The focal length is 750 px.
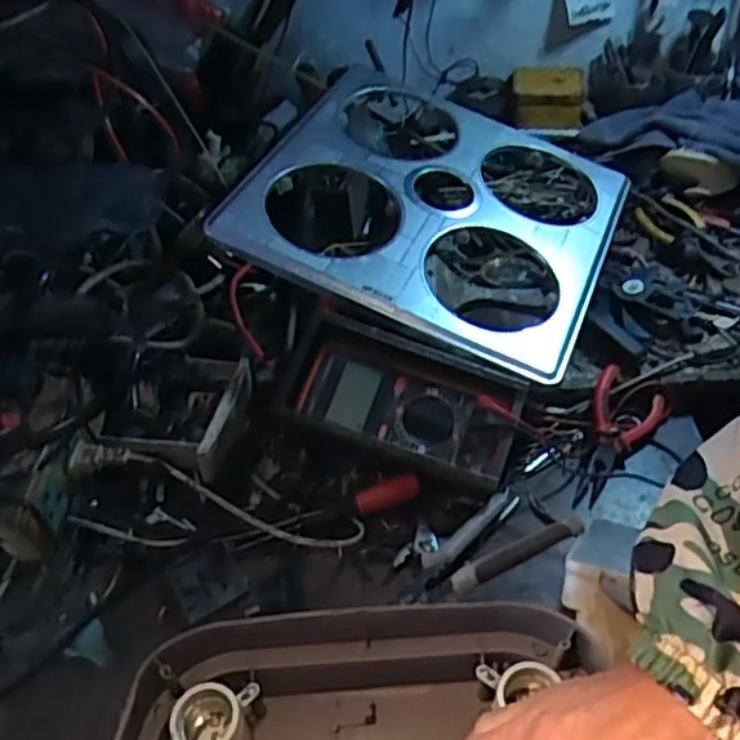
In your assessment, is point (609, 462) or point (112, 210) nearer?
point (609, 462)

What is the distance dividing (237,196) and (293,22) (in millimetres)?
516

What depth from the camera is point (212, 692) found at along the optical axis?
40.2 cm

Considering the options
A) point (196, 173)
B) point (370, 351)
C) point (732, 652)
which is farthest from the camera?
point (196, 173)

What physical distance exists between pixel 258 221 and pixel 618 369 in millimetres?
373

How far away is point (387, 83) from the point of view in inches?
36.82

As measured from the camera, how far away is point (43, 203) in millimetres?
867

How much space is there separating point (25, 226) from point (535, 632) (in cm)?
74.8

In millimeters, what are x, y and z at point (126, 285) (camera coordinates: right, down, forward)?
(-252, -87, 779)

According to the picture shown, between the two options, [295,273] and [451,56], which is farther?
[451,56]

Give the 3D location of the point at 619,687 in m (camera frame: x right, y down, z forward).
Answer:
(0.109, 0.139, 0.329)

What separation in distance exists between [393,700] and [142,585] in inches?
10.50

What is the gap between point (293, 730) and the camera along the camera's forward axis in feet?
1.399

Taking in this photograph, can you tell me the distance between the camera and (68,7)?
0.748 meters

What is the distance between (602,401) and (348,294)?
253 mm

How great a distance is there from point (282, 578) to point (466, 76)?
0.833 meters

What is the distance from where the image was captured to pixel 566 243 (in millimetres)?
790

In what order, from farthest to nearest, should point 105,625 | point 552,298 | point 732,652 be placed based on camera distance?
point 552,298 → point 105,625 → point 732,652

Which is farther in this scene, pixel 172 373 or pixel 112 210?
pixel 112 210

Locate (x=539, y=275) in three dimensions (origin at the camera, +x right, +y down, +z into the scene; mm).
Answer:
(187, -105, 831)

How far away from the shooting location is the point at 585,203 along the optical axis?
971 mm

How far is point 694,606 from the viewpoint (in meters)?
0.315

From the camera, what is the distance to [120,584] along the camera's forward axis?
0.605 meters
